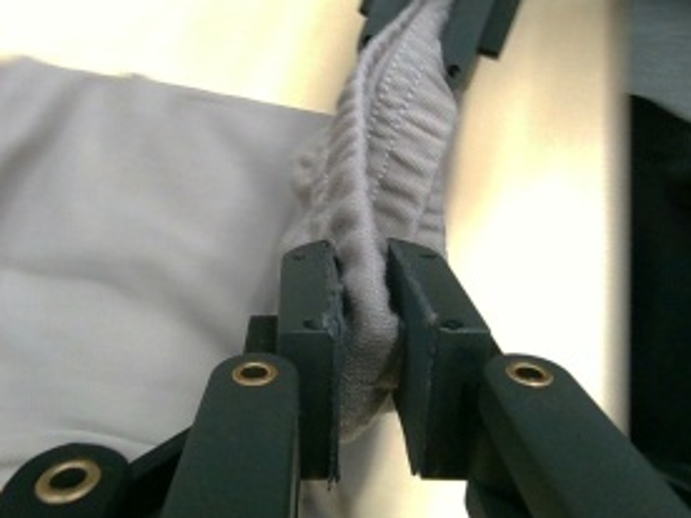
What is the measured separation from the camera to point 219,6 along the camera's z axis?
0.302 meters

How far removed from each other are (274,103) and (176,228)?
0.266 ft

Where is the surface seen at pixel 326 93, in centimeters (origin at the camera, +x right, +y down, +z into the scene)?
(-1.0, -8.2, 26.7)

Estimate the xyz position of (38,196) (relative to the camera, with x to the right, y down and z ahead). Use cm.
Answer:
(-14.4, -2.9, 24.5)

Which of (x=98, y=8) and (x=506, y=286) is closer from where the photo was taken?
(x=506, y=286)

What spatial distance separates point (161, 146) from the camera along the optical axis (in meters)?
0.256

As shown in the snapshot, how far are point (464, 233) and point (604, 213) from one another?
0.190 ft

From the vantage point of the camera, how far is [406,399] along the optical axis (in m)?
0.090

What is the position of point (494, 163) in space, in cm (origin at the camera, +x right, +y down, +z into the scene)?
(6.5, -4.2, 24.3)

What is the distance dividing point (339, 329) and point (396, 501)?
120mm

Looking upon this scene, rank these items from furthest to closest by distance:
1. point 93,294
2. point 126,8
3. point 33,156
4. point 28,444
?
1. point 126,8
2. point 33,156
3. point 93,294
4. point 28,444

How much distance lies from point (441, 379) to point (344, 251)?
39 mm

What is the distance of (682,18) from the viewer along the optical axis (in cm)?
118.8

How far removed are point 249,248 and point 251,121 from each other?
0.233 ft

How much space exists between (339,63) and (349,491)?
0.659ft

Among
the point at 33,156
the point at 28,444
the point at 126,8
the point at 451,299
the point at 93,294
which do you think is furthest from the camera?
the point at 126,8

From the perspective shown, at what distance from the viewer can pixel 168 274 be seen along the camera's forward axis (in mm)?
224

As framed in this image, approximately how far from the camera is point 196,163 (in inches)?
9.85

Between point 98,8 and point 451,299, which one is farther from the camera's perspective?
point 98,8

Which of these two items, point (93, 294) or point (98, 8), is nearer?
point (93, 294)

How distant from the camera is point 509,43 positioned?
10.88 inches

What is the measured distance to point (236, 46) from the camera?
286mm

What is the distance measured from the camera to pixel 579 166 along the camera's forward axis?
0.240 m
